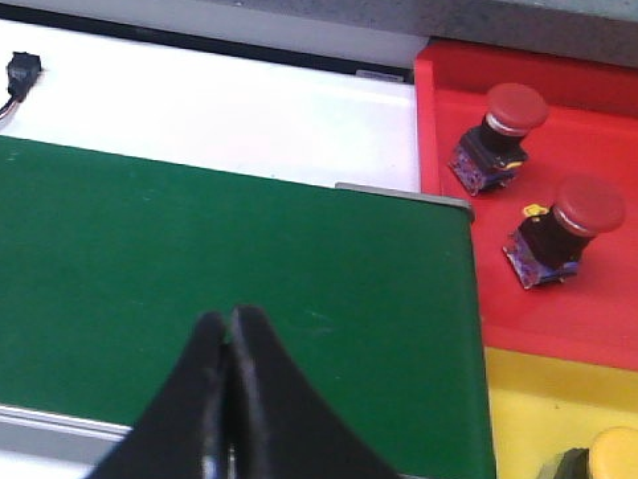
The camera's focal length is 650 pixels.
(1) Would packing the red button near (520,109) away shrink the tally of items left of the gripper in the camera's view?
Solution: No
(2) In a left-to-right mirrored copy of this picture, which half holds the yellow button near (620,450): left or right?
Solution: Left
